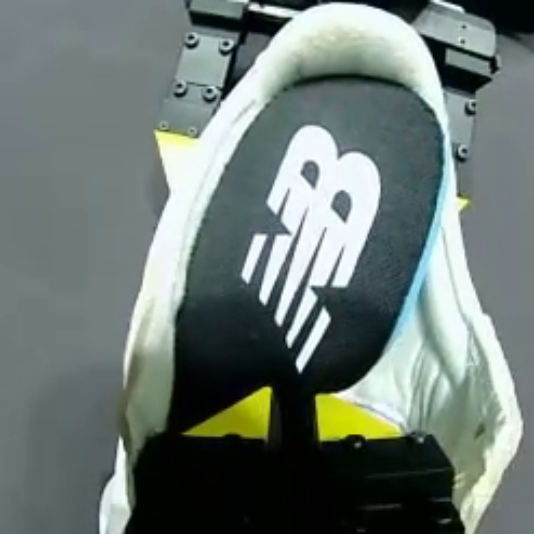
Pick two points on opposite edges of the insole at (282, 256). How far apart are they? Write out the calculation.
Actual span ≈ 5.5 cm
Edge pixels: (198, 235), (416, 290)
Apparent span = √((416 − 198)² + (290 − 235)²) = 225 px
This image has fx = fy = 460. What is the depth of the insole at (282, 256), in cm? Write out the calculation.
Distance from the camera = focal length × actual span / apparent span = 460 × 5.5 / 225 = 11.2 cm
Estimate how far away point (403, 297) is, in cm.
10.9
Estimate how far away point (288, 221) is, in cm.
10.9
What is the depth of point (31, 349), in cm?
16.6
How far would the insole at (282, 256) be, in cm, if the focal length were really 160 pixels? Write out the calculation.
Distance from the camera = focal length × actual span / apparent span = 160 × 5.5 / 225 = 3.9 cm
